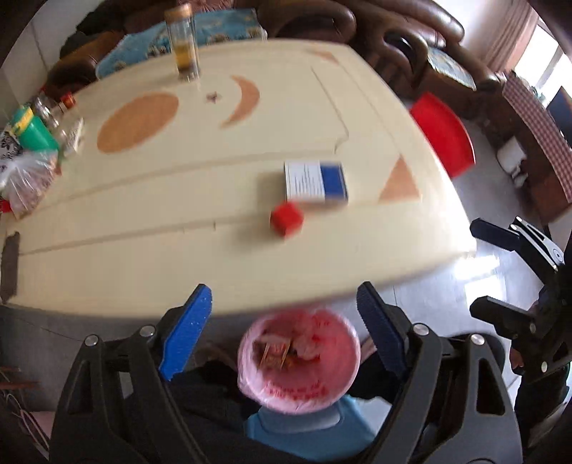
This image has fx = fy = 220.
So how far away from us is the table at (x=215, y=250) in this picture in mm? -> Approximately 263 mm.
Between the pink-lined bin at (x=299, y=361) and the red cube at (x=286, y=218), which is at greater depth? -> The more distant is the pink-lined bin.
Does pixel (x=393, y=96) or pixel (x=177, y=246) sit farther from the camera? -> Pixel (x=393, y=96).
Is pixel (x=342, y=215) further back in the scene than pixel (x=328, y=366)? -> Nope
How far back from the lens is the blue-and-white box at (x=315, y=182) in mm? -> That's 288 mm.
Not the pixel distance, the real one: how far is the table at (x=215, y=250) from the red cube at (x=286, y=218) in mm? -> Best guess: 97 mm.
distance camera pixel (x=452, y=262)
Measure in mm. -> Depth: 296 mm.
